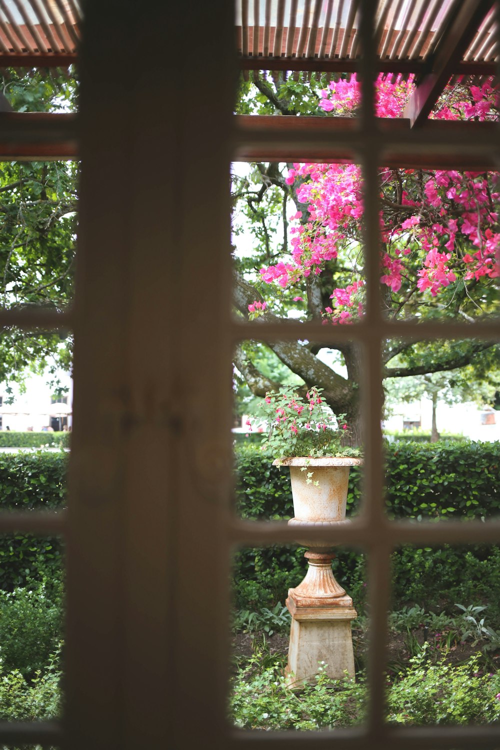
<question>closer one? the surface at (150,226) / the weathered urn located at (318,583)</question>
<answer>The surface at (150,226)</answer>
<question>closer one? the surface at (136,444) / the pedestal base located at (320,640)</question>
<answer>The surface at (136,444)</answer>
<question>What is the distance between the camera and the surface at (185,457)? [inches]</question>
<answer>About 91.0 in</answer>
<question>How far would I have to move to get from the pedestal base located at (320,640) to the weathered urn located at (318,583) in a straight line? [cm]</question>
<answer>About 30.4 cm</answer>
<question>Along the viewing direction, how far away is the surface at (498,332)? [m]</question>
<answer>About 2.355 m</answer>
